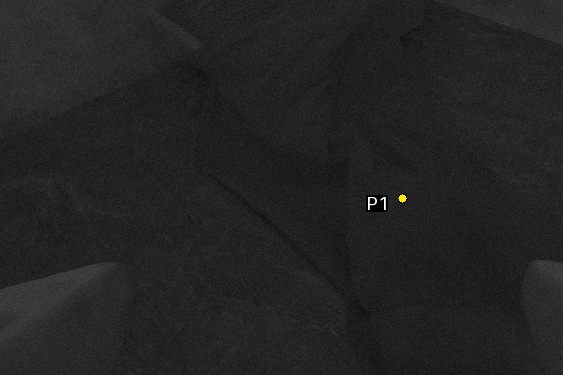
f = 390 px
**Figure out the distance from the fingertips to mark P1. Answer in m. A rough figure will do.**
about 0.22m

